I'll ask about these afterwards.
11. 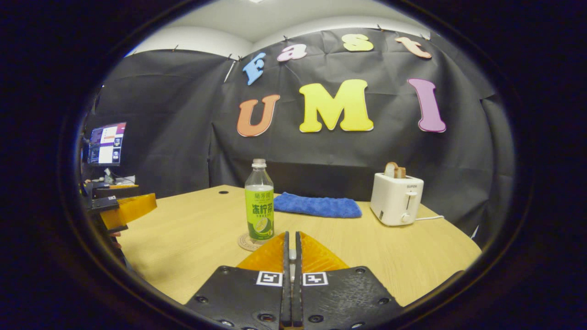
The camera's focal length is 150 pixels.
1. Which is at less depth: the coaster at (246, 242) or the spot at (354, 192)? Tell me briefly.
The coaster at (246, 242), I think.
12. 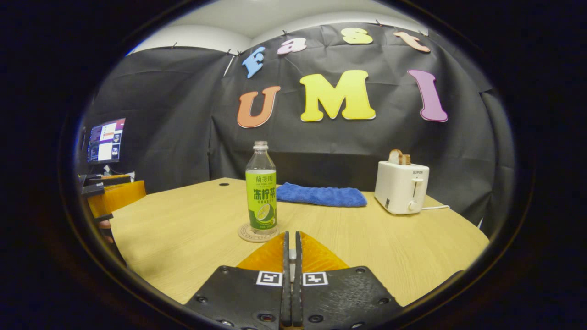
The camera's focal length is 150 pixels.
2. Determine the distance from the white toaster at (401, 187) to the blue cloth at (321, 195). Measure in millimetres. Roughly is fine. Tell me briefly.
Just about 281 millimetres.
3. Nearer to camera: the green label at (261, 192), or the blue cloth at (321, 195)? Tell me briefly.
The green label, by the look of it.
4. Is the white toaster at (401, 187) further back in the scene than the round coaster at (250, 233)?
Yes
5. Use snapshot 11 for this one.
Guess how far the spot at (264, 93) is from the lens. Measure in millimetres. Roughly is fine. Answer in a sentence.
That's 815 millimetres.
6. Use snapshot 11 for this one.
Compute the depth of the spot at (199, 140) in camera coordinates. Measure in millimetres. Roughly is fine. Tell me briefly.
Estimated at 846 millimetres.
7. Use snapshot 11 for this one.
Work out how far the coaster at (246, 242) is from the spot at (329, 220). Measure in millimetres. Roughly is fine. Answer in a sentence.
It comes to 265 millimetres.
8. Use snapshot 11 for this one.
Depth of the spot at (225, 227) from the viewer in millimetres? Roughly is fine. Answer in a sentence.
I'd say 339 millimetres.
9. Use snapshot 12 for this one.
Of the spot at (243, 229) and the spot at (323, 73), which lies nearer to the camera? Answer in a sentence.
The nearer one is the spot at (243, 229).
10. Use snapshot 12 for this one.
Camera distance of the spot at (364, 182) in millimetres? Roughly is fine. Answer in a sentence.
Its depth is about 576 millimetres.
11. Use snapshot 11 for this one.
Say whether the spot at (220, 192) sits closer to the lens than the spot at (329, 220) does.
No
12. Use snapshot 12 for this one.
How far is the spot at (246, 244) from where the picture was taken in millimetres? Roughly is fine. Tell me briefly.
223 millimetres from the camera.
